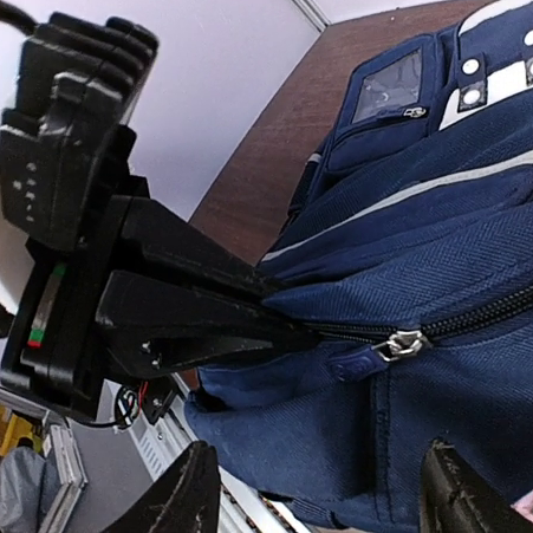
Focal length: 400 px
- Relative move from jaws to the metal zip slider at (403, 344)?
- right by 1.0 inches, up by 0.5 inches, forward by 1.3 inches
